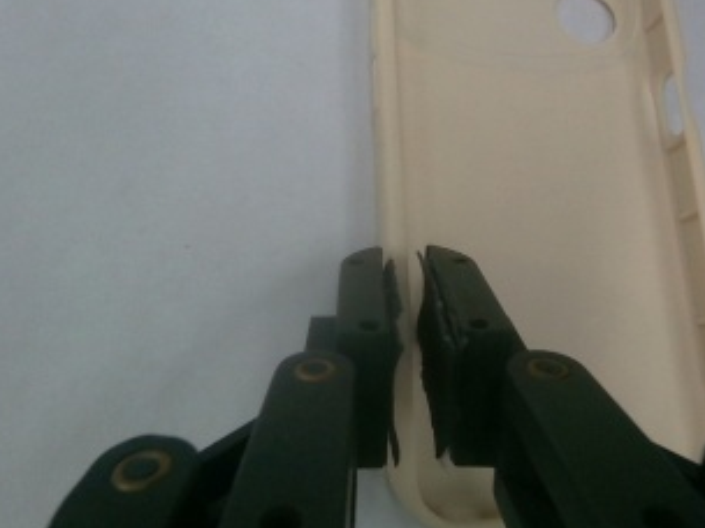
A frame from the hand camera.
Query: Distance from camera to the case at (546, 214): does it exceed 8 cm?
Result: Yes
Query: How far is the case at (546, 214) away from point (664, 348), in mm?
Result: About 39 mm
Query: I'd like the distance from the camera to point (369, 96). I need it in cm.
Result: About 12.4 cm
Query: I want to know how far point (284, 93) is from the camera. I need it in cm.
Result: About 12.1 cm
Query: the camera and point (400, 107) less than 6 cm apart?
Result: No
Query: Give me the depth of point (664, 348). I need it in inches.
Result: About 4.3 in
